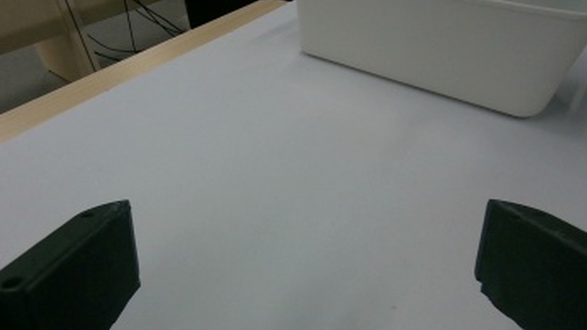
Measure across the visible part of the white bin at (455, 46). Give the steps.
True span ≈ 25.4 cm
Edge pixels: (306, 53), (581, 53)
Span in pixels = 581 − 306 = 275 px
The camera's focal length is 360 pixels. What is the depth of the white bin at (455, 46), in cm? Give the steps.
Distance = focal length × true span ÷ span in pixels = 360 × 25.4 ÷ 275 = 33.3 cm
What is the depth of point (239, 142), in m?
0.315
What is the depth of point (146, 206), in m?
0.261
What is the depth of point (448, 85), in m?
0.338
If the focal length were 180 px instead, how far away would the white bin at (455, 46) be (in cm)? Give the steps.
Distance = focal length × true span ÷ span in pixels = 180 × 25.4 ÷ 275 = 16.6 cm
